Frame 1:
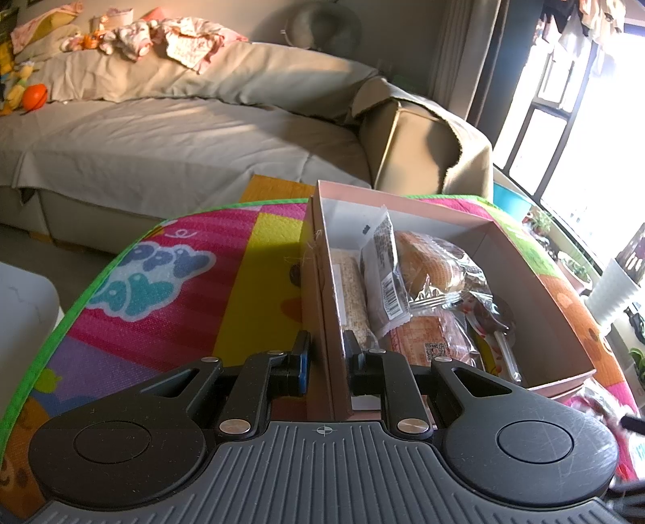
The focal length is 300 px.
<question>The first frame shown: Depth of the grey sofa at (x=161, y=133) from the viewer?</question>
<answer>0.663m</answer>
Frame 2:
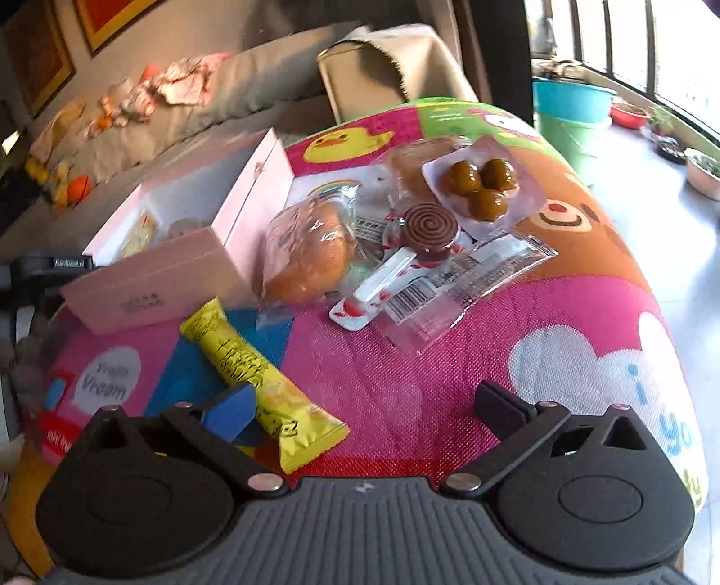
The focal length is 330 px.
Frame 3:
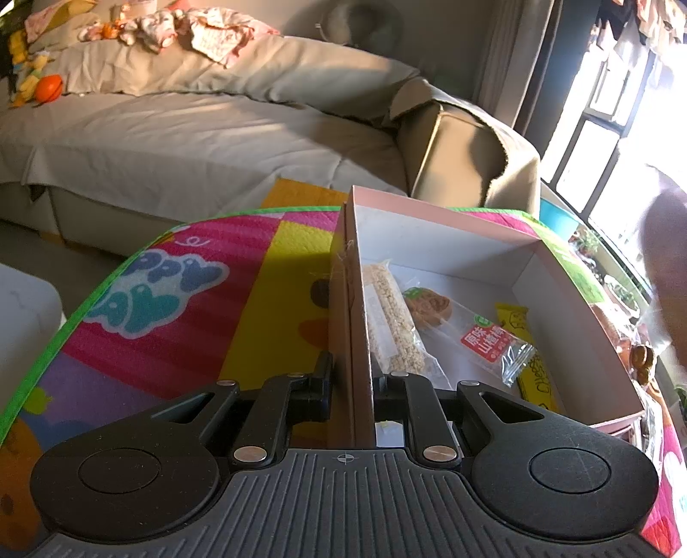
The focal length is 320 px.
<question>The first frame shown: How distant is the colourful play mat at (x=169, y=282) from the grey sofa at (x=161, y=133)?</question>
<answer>0.664m</answer>
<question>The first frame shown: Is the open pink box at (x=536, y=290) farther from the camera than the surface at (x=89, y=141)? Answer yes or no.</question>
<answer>no</answer>
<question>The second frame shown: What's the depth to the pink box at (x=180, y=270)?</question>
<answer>0.203m</answer>
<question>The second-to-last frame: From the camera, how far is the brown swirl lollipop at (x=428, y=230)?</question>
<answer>0.212m</answer>
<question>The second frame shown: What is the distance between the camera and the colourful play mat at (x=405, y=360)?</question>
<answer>0.172m</answer>
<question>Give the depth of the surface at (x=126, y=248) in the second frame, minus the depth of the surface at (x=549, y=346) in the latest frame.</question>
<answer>0.071m</answer>
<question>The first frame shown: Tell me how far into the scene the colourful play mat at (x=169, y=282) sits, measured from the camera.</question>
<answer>0.204m</answer>
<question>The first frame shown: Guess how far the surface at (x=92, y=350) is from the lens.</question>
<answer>0.143m</answer>
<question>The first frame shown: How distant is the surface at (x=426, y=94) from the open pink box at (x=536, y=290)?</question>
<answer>1.113m</answer>
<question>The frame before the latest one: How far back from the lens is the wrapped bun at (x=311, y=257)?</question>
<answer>0.195m</answer>
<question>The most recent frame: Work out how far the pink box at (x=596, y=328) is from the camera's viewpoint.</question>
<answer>0.179m</answer>
